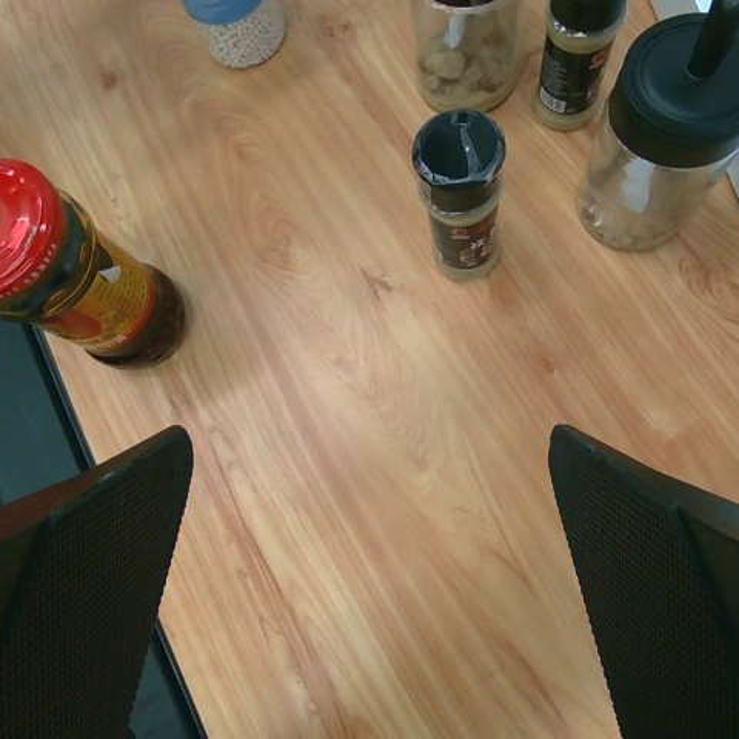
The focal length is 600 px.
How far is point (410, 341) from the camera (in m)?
0.350
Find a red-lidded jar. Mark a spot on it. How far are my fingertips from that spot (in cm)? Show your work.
Where the fingertips would meet: at (370, 448), depth ~ 14.9 cm
Red-lidded jar: at (6, 245), depth ~ 24.5 cm
Ahead = object depth - fingertip depth = 24.5 - 14.9 = 9.6 cm
Right of the fingertips ~ -15.2 cm
Down from the fingertips ~ -7.1 cm
Straight-line distance = sqrt(ahead**2 + right**2 + down**2) = sqrt(9.6**2 + (-15.2)**2 + (-7.1)**2) = 19.3 cm
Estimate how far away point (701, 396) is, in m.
0.318
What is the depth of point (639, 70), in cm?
25.2
